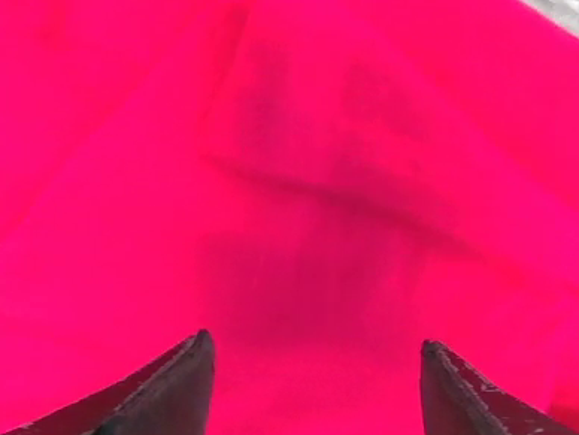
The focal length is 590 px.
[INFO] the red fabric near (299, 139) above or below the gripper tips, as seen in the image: above
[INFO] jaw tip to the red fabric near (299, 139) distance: 2.8 in
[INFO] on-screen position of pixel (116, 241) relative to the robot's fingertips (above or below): above
